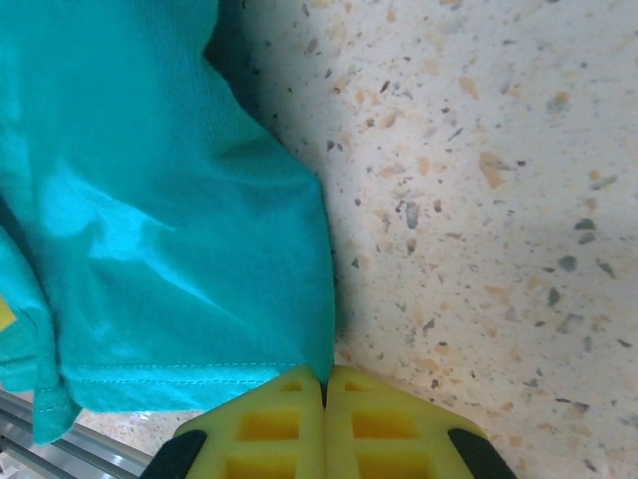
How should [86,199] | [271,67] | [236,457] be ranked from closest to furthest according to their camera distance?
1. [236,457]
2. [271,67]
3. [86,199]

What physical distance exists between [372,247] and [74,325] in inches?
4.51

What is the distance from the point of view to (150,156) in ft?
0.29

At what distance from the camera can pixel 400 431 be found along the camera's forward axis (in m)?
0.07

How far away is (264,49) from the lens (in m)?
0.08

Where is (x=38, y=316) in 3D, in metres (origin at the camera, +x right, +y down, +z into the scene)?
(-0.107, 0.028, 0.147)

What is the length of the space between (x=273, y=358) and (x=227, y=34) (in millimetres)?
76

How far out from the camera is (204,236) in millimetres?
94

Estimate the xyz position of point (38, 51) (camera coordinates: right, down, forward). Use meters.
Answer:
(-0.076, -0.052, 0.104)

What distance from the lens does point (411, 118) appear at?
0.229ft

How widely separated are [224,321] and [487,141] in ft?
0.25

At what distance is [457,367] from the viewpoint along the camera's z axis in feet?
0.26

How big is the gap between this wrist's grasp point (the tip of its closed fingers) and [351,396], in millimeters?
19

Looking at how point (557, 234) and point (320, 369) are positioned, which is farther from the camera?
point (320, 369)

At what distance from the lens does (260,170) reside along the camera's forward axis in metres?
0.08

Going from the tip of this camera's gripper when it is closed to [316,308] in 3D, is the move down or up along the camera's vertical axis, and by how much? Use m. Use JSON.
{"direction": "up", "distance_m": 0.020}

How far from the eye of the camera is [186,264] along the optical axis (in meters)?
0.10

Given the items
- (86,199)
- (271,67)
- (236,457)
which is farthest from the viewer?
(86,199)

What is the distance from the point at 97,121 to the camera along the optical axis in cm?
9.6

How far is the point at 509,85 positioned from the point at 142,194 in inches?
3.20

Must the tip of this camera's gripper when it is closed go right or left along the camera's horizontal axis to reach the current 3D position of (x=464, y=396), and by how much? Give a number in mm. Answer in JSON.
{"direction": "right", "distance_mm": 29}

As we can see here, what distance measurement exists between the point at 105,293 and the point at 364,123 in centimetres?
9.6

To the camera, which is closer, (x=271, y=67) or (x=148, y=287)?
(x=271, y=67)

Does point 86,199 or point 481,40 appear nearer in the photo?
point 481,40

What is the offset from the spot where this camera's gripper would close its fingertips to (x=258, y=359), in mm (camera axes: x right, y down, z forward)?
(-17, -5, 7)

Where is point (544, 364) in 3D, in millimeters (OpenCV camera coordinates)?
(41, 22, 71)

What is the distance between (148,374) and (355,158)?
94 mm
